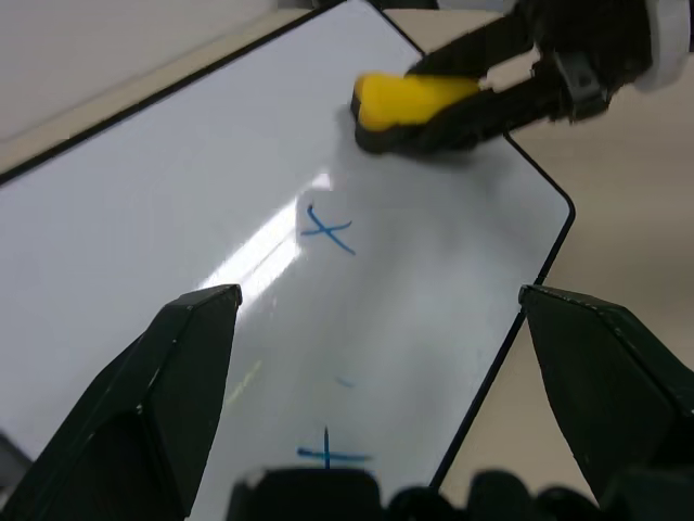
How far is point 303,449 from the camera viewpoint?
0.525 feet

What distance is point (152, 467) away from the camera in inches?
2.51

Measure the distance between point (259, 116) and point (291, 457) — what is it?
15.5cm

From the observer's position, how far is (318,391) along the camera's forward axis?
0.170 m

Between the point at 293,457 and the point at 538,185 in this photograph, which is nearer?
the point at 293,457

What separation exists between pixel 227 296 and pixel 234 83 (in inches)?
6.06

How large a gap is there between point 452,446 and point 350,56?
21.6cm

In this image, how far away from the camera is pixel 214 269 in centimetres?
17.3

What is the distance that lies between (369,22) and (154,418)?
27.5cm

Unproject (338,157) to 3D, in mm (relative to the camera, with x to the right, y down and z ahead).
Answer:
(-4, -54, 218)

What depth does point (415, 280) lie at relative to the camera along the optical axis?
208 millimetres

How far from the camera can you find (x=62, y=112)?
0.304 metres

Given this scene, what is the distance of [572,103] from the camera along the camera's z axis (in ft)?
0.555

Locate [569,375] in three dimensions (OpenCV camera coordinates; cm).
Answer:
(4.4, 2.2, 8.3)

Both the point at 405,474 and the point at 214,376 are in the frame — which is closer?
the point at 214,376

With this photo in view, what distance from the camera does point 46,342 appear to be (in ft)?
0.465

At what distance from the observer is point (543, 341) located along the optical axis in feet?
0.312

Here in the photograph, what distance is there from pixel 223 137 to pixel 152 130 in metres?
0.031

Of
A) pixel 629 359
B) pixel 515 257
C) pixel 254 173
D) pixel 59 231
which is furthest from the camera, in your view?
pixel 515 257

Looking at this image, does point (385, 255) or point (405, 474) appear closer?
point (405, 474)

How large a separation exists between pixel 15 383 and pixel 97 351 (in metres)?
0.024

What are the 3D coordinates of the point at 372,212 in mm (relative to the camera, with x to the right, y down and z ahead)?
(13, -25, 214)

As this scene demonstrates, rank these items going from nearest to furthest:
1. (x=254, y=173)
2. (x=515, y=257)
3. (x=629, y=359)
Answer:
1. (x=629, y=359)
2. (x=254, y=173)
3. (x=515, y=257)
